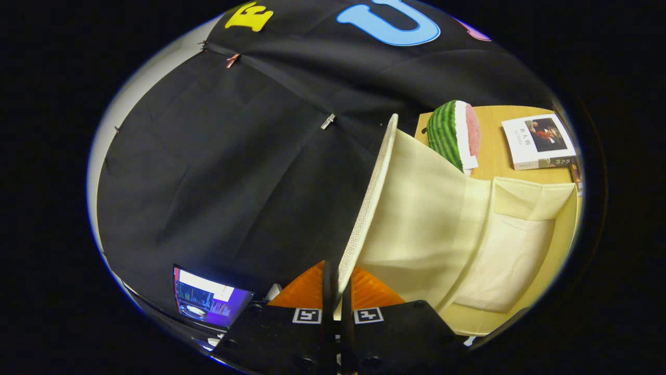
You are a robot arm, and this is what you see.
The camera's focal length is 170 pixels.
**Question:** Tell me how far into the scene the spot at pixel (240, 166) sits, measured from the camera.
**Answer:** Around 63.7 centimeters.

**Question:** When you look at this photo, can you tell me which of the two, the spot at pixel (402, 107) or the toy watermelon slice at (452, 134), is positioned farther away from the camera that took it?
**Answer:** The spot at pixel (402, 107).

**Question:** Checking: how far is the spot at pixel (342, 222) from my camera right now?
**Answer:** Around 89.8 centimeters.

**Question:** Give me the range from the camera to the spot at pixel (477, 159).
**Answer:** Around 31.9 centimeters.

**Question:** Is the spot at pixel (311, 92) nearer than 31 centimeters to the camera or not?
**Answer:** No.

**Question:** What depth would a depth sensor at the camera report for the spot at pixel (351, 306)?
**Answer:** Around 7.8 centimeters.

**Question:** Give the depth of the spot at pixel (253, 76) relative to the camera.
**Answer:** Around 62.2 centimeters.

